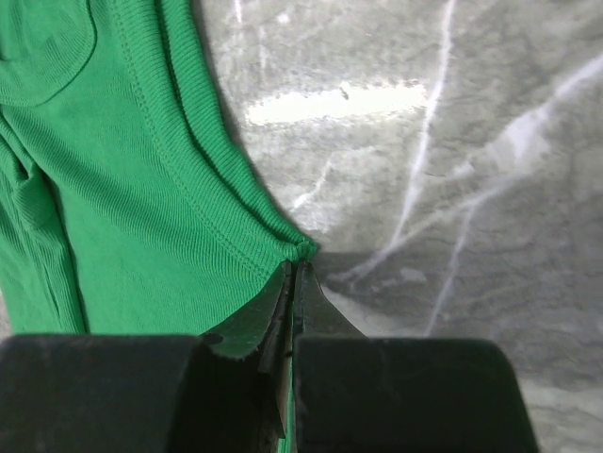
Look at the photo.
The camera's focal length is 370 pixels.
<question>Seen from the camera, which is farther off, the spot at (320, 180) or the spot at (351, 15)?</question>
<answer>The spot at (320, 180)</answer>
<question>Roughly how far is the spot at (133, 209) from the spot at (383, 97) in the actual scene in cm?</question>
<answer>13.2 centimetres</answer>
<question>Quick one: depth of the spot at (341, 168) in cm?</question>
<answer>13.3 centimetres</answer>
